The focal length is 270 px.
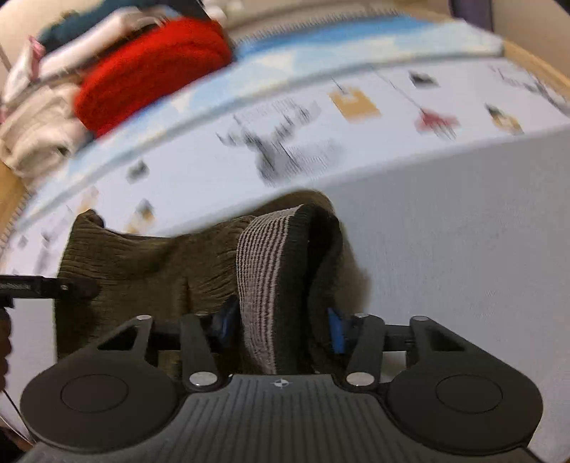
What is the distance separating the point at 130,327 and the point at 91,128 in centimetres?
103.7

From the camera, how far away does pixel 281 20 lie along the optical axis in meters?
0.944

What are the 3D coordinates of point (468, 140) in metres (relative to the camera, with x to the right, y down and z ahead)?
(0.255, -0.136, 0.282)

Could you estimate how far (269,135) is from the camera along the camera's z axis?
1.342 ft

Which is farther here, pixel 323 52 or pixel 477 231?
pixel 323 52

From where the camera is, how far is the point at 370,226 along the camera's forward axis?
0.256 meters

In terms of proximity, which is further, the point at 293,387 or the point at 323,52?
the point at 323,52

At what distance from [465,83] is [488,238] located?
0.378 m

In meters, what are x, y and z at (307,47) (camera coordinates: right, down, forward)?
(0.077, -0.588, 0.658)

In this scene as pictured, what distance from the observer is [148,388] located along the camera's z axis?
4.9 centimetres

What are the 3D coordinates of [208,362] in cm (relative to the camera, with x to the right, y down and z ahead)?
(-2.0, 3.3, 6.4)

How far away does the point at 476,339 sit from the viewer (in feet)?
0.532

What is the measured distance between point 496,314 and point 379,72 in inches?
20.05

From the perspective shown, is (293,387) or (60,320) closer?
(293,387)

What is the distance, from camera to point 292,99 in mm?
464

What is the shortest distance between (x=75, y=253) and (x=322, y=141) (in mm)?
343

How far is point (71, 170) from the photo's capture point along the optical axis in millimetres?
720

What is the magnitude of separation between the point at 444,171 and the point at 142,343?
326 millimetres

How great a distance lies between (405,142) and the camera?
1.022 feet

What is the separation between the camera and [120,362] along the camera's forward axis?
0.056 m

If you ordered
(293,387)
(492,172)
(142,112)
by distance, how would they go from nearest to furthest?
(293,387) → (492,172) → (142,112)

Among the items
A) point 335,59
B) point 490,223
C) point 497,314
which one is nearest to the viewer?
point 497,314

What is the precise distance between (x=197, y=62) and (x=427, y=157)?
0.724 metres
